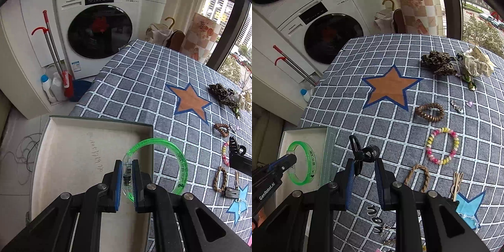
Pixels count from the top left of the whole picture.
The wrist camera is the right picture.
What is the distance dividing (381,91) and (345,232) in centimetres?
34.8

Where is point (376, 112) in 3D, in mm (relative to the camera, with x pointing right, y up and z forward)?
(-4, 31, 271)

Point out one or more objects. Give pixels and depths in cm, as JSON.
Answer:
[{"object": "black clip", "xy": [365, 152], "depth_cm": 12.6}]

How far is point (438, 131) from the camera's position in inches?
8.26

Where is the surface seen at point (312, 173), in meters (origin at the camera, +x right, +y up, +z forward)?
(-0.099, -0.072, 0.152)

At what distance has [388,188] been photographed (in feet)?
0.23

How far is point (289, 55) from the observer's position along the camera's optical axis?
68.7 centimetres

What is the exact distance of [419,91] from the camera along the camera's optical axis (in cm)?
26.1

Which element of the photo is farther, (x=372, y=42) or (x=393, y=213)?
(x=372, y=42)

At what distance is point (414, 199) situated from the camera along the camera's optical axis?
0.06 m

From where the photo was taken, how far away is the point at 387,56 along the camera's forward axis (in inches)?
13.40

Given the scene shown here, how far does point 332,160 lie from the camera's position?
0.25 meters

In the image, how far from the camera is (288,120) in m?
0.97

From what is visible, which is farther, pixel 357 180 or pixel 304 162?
pixel 304 162

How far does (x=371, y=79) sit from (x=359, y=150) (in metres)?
0.24

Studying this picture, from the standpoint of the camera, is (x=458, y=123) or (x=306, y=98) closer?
(x=458, y=123)

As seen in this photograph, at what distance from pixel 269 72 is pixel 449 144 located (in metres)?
1.18

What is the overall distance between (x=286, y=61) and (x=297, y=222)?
1.00 meters
